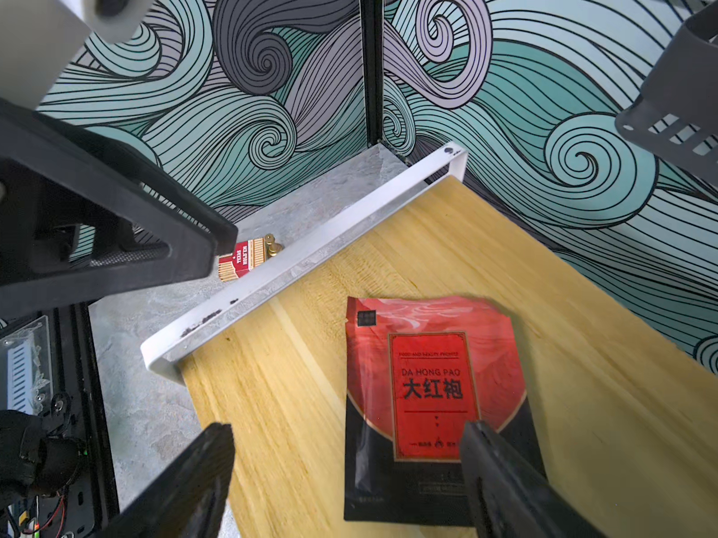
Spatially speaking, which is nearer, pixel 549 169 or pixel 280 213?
pixel 549 169

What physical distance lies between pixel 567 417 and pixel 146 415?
1.817 feet

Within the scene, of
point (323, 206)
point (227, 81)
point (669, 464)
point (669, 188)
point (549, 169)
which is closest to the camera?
point (669, 464)

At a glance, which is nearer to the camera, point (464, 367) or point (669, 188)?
point (464, 367)

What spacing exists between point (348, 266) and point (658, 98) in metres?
0.218

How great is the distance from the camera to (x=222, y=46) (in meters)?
0.463

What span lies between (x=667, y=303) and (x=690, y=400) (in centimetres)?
39.2

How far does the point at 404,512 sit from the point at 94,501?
512mm

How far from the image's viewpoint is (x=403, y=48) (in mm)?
558

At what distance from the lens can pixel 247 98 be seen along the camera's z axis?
0.537 metres

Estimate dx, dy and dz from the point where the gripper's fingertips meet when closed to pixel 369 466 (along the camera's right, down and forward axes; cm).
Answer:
(0.9, 2.6, 3.0)

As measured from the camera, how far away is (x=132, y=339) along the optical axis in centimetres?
51.7

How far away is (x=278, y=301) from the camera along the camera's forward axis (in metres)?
0.168

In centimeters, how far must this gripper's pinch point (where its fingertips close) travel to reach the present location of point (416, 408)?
5.0

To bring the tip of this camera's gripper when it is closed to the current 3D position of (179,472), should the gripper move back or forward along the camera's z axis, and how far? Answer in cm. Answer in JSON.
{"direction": "back", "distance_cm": 2.3}

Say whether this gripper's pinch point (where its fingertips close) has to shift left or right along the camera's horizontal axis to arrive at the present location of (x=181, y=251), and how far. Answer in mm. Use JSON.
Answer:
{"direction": "left", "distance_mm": 62}

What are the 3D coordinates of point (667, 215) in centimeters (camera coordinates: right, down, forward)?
(35.6, -5.8, 37.2)

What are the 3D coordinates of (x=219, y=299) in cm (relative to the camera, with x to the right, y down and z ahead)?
(-6.9, 1.4, 14.5)

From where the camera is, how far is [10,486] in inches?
12.73

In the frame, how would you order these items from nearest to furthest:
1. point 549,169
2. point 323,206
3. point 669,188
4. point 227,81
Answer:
point 669,188 < point 549,169 < point 227,81 < point 323,206

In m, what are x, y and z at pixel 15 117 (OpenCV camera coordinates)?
(-0.103, -0.042, 0.083)

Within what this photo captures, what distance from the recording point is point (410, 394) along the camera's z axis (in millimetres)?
137

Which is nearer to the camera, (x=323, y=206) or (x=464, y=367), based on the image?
(x=464, y=367)

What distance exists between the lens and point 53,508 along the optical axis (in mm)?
387

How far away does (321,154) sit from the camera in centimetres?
72.1

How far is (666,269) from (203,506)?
21.14 inches

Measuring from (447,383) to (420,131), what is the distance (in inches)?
23.08
